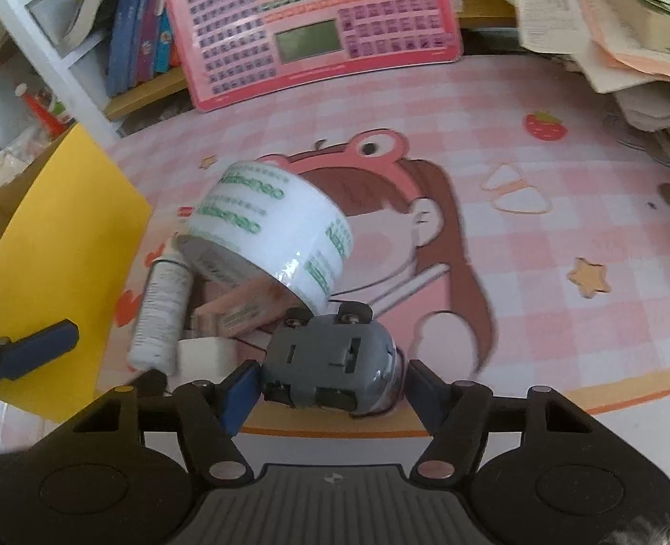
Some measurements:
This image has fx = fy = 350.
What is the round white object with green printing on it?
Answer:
A roll of tape
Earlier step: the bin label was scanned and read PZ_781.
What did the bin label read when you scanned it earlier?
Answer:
PZ_781
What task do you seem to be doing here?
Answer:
Picking up a small grey toy car from a cluttered desk.
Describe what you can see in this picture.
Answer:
A black gripper is around a grey toy car on a pink checkered mat with a cartoon girl, near a roll of tape, a small bottle, a yellow box and a pink chart or board with a row of books behind.
What's the z-distance of the tape roll near (267, 230) from the camera, in cm?
Answer:
14.7
Which object, the grey toy car near (331, 363) or the spot at pixel (447, 221), has more distance to the camera?
Answer:
spot at pixel (447, 221)
